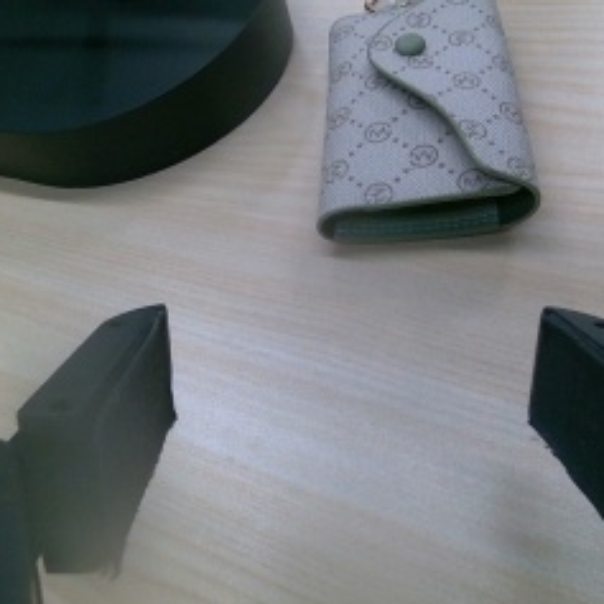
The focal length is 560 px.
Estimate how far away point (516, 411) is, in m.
0.141
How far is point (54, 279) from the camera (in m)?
0.202
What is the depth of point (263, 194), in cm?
20.1
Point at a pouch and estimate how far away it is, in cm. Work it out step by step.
Position in the image: (424, 115)
Edge pixels: (327, 121), (521, 121)
Size in the image = 521 - 327 = 194 px
Real size ~ 6.1 cm
Distance = focal length * real size / size in the image = 560 * 6.1 / 194 = 17.6 cm
